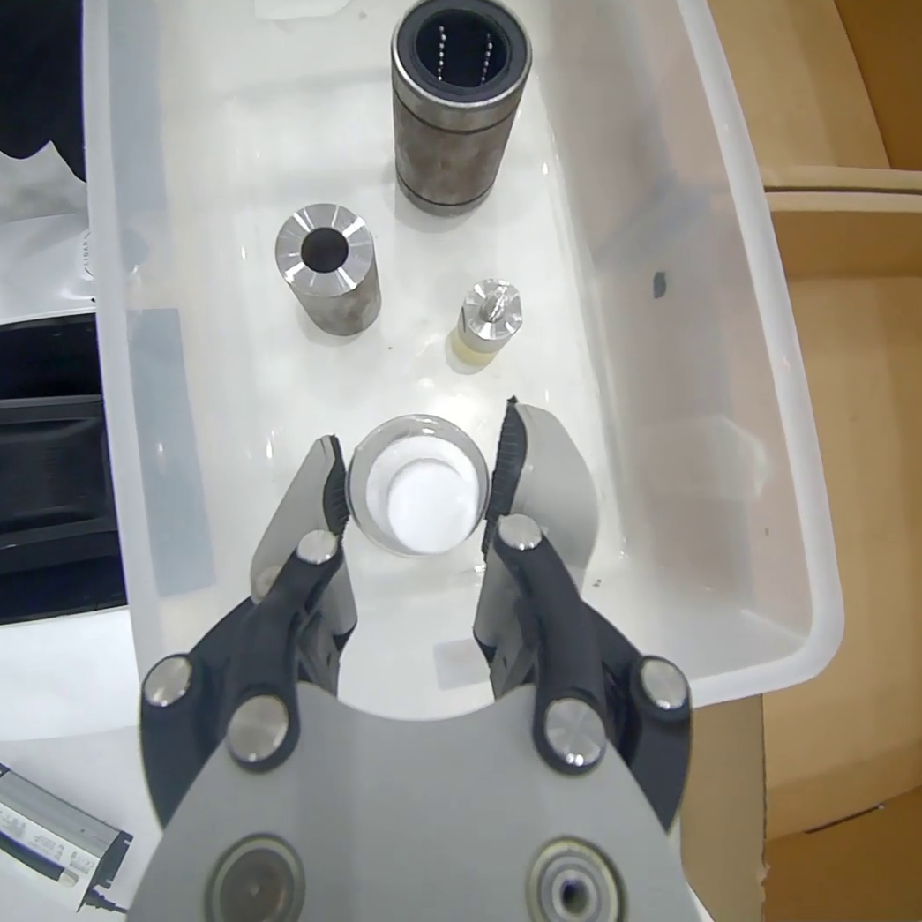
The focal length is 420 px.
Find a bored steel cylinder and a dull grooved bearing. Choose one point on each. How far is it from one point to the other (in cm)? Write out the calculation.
Bored steel cylinder: at (331, 281), depth ≈ 16.0 cm
Dull grooved bearing: at (456, 141), depth ≈ 16.1 cm
Offset in the image plane ≈ 7.4 cm
Depth offset = 16.1 − 16.0 = 0.1 cm
Straight-line distance = √(offset in the image plane² + depth offset²) = √(7.4² + 0.1²) = 7.4 cm
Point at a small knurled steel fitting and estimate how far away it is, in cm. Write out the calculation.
Position in the image: (489, 327)
Opposite edges: (459, 312), (514, 334)
Size in pixels = √((514 − 459)² + (334 − 312)²) = 59 px
Physical size ≈ 2.4 cm
Depth = focal length × physical size / size in pixels = 420 × 2.4 / 59 = 17.1 cm
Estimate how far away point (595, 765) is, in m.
0.053
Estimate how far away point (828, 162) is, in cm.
22.2
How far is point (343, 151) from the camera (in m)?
0.214
